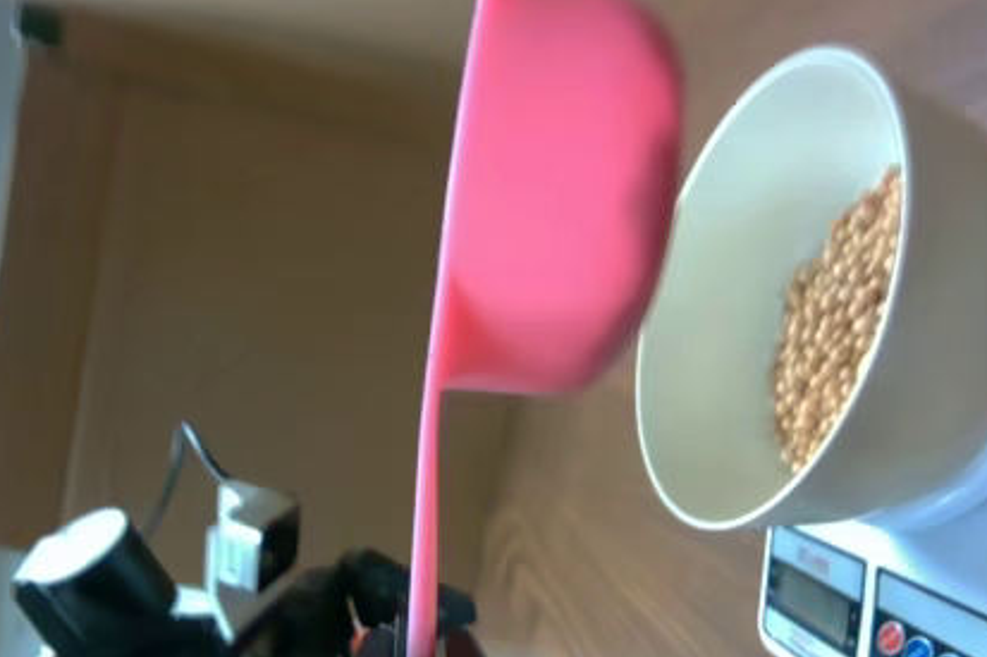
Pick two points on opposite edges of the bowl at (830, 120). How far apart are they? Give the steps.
Real size: about 13.0 cm
Edge pixels: (789, 524), (909, 86)
Size in pixels = sqrt((909 - 789)^2 + (524 - 86)^2) = 454 px
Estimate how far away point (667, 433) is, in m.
0.335
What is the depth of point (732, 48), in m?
0.570
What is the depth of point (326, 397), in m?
1.058
